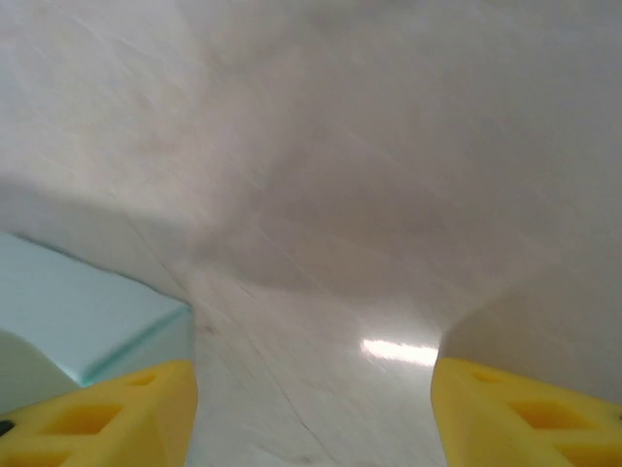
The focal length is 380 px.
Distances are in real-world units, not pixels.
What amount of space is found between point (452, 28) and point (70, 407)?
0.102m

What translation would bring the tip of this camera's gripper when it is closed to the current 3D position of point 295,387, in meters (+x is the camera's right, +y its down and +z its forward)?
(-0.005, 0.013, 0.026)

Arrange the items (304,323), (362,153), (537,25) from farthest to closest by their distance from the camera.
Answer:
(304,323)
(362,153)
(537,25)

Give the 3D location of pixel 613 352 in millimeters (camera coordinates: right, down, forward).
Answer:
(64, 25, 79)

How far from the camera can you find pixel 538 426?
0.234 feet

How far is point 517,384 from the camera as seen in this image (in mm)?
74

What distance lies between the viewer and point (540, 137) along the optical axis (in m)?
0.074

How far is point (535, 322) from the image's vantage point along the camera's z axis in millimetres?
84

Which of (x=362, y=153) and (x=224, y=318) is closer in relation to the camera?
(x=362, y=153)

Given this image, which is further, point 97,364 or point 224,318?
point 224,318

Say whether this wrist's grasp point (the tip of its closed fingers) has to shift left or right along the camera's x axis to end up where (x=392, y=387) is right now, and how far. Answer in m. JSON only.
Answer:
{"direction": "right", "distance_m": 0.022}

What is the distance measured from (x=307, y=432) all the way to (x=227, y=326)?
0.043 metres

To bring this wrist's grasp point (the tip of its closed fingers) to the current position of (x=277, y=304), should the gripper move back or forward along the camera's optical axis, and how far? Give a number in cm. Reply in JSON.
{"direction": "forward", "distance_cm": 2.0}

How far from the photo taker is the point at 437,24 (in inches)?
3.01

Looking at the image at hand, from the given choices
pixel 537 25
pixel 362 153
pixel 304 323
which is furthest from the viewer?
pixel 304 323

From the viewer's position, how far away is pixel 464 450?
0.076m

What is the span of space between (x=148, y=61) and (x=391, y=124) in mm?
73

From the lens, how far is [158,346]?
0.119 metres

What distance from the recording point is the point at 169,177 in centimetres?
11.8

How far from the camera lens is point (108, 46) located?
11.4 centimetres

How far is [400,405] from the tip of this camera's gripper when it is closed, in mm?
30

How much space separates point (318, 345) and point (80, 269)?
0.317 ft

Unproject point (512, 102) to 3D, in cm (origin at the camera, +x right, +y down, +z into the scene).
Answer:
(4.1, -2.6, 7.5)

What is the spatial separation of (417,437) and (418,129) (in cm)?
8.2

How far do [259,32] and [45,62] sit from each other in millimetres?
85

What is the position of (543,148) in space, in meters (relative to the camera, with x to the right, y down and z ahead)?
(0.047, -0.017, 0.074)

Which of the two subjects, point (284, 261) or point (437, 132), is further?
point (284, 261)
